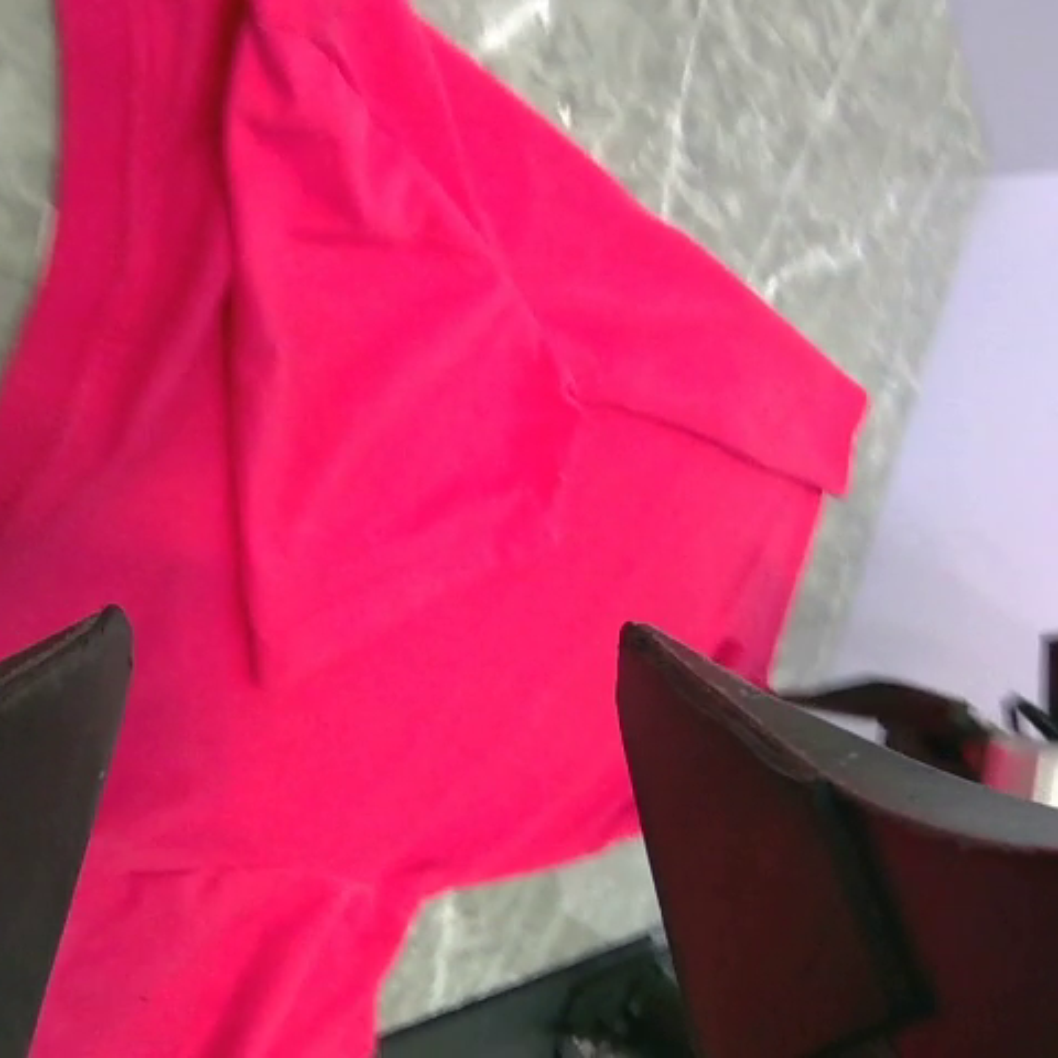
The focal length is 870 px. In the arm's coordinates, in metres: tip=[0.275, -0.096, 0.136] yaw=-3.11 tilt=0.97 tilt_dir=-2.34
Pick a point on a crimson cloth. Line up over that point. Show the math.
Crimson cloth: pixel (371, 402)
Going straight down, the gripper lands at: (65, 516)
Gap right in the image ≈ 0.111 m
Gap up in the image ≈ 0.022 m
Image right, in the arm's axes = (cos(yaw), sin(yaw)) = (cos(-3.11), sin(-3.11)) = (-1.000, -0.032)
Image up, in the arm's axes = (-sin(yaw), cos(yaw)) = (0.032, -1.000)
Move = gap right · image right + gap up · image up = 0.111 · (-1.000, -0.032) + 0.022 · (0.032, -1.000) = (-0.110, -0.026) m
Target = tip + move = (0.275, -0.096) + (-0.110, -0.026) = (0.165, -0.122) m
Distance to move = √((-0.110)² + (-0.026)²) = 0.113 m
Lined up before moving (within 0.02 m)? 0.113 ≥ 0.02, so no
